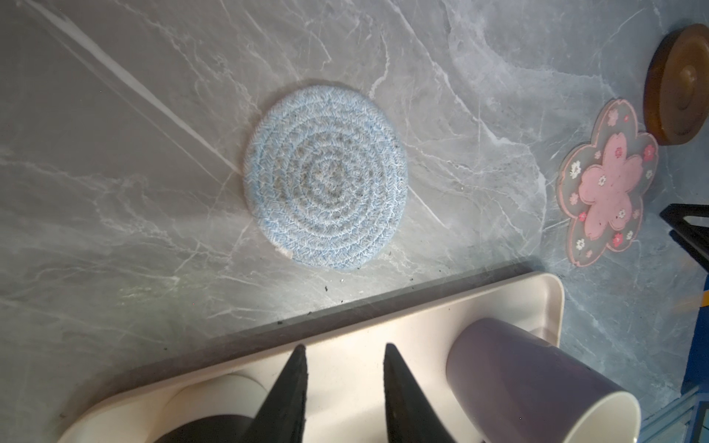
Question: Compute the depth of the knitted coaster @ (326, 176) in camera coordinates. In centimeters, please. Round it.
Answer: 15 centimeters

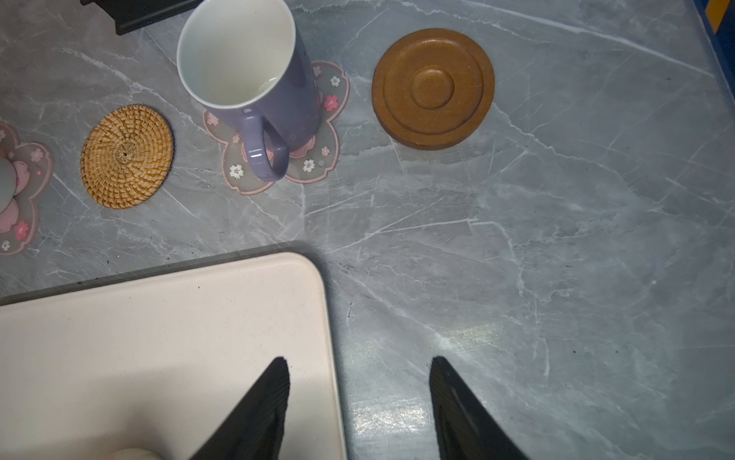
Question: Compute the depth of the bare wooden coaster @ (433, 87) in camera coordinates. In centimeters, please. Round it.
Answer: 24 centimeters

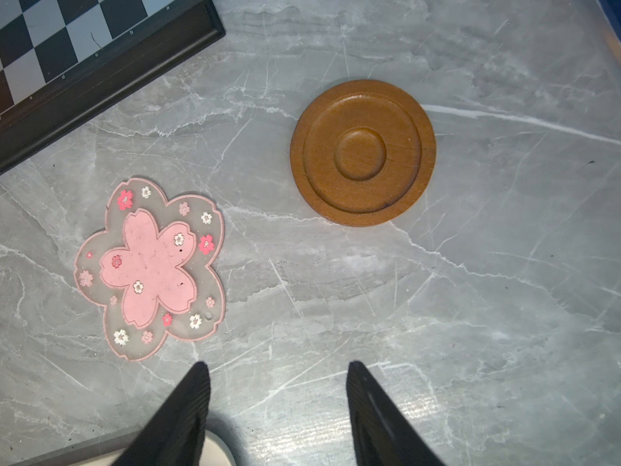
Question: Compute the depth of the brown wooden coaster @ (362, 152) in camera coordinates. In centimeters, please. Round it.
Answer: 22 centimeters

